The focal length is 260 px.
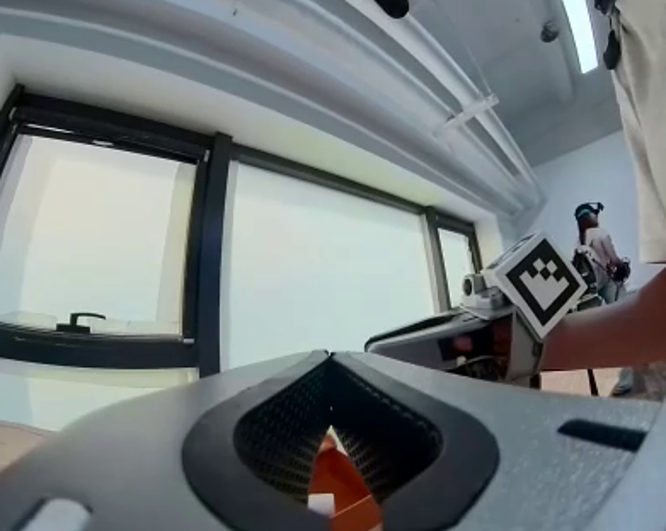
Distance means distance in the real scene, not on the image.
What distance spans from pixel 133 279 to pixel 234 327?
1.421 ft

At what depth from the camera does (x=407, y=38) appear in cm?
75.6

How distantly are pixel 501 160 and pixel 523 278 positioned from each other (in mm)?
2443

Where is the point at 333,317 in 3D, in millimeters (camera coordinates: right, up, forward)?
(0, -272, 1338)

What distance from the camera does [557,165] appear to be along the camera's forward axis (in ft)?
8.799

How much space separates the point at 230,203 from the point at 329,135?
0.555 metres

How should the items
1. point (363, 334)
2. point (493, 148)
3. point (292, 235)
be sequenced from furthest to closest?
point (493, 148)
point (363, 334)
point (292, 235)

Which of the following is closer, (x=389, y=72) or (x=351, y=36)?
(x=351, y=36)

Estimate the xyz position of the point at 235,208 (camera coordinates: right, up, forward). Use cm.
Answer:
(-44.9, 25.7, 111.8)

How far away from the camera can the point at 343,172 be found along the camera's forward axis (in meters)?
1.449

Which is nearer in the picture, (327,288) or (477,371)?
(477,371)

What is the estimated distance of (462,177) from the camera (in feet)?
6.749

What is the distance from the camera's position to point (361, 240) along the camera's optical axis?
159.3 centimetres

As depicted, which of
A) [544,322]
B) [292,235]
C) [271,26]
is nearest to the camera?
[544,322]

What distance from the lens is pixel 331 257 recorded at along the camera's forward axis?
1.414 metres

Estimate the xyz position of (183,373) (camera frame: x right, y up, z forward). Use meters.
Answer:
(-0.548, -0.413, 0.856)

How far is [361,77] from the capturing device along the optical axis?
3.153 feet

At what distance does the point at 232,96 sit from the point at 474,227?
2719mm

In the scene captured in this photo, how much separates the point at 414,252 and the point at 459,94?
1179mm

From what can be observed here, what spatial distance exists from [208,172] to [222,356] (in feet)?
2.473

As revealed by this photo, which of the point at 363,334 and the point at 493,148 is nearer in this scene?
the point at 363,334

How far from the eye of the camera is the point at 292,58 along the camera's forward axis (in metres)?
0.892

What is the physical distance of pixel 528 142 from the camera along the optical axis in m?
2.963
